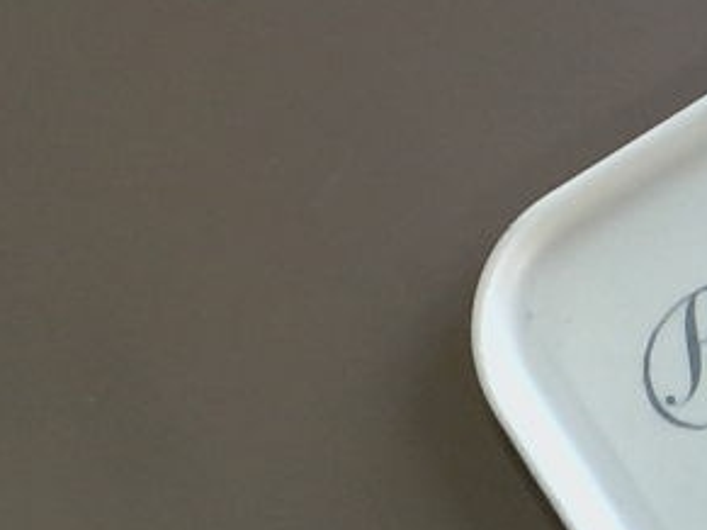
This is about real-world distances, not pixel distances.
[INFO] direct distance the point at (611,482)–the point at (300,438): 72 mm
[INFO] direct distance the point at (283,237)–the point at (705,477): 110 mm
[INFO] direct distance the point at (409,205)–the point at (210,375): 64 mm
[INFO] the point at (300,438) camera range: 272 mm
[INFO] the point at (611,482) range from camera: 258 mm
